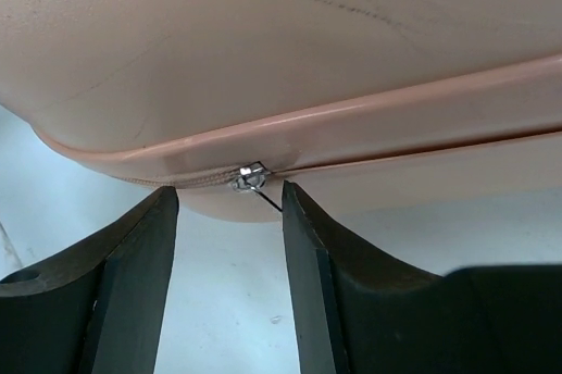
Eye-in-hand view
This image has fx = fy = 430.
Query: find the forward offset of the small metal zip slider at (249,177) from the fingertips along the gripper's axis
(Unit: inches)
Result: 0.2in
